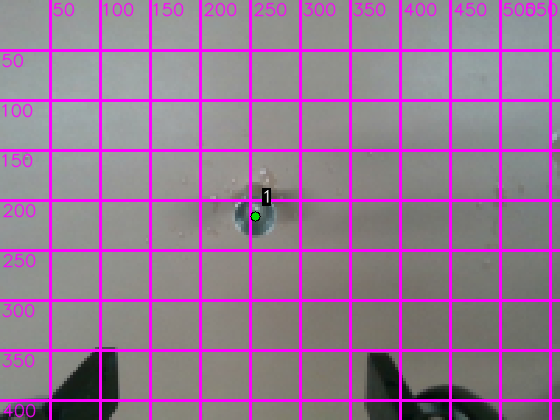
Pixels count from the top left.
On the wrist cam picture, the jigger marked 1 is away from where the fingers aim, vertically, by 3 cm up.
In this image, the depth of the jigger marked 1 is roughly 48 cm.
